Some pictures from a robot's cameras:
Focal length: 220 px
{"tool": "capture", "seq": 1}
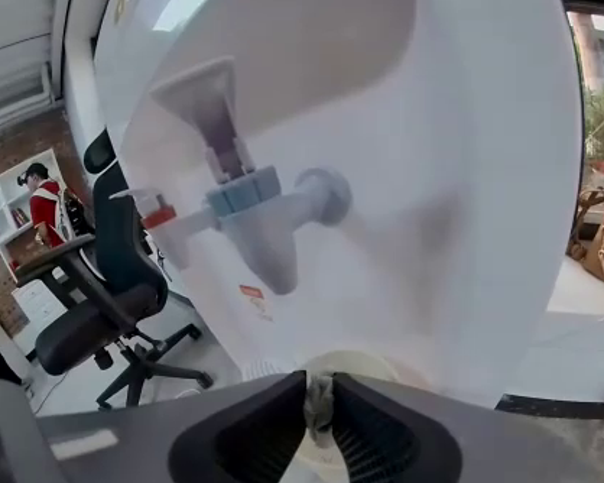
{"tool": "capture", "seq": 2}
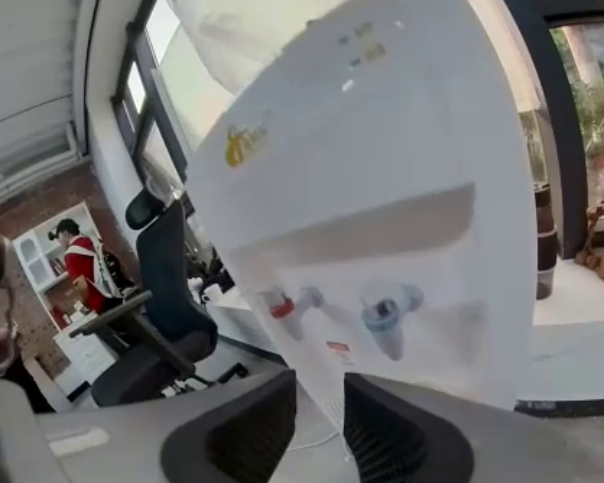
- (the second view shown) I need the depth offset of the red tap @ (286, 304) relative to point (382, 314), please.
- 7.4 centimeters
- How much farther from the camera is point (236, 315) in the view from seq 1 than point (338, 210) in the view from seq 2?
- 10.0 centimeters
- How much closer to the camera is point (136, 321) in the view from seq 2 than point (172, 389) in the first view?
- 22.5 centimeters
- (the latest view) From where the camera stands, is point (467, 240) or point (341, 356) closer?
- Point (467, 240)
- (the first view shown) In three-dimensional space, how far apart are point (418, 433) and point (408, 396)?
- 2.3 centimeters
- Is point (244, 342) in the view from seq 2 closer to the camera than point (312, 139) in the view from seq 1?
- No
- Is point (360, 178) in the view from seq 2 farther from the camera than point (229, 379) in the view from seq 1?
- No
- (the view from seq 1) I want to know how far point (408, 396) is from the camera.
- 6.3 centimeters
